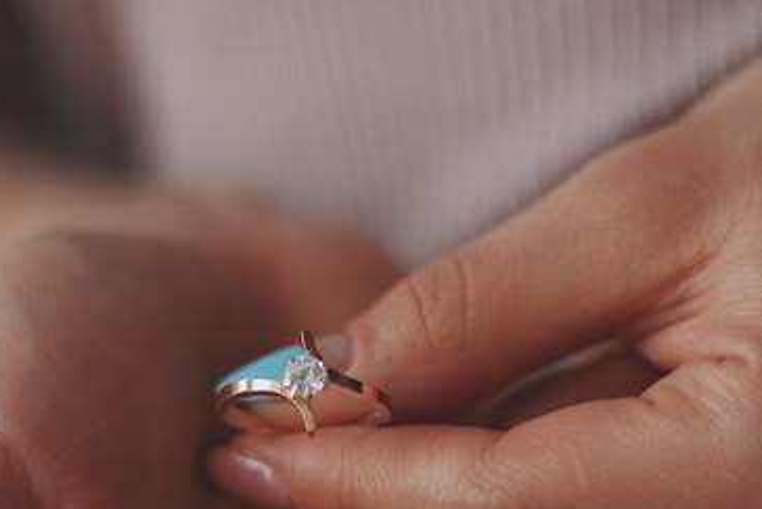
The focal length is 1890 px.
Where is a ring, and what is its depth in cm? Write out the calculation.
Location: (298, 392)
Opposite edges: (214, 388), (390, 399)
Size in pixels = √((390 − 214)² + (399 − 388)²) = 176 px
Physical size ≈ 2.0 cm
Distance = focal length × physical size ÷ size in pixels = 1890 × 2.0 ÷ 176 = 21.5 cm
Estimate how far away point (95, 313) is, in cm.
21.9
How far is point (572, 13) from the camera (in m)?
0.248
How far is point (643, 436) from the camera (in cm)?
20.1
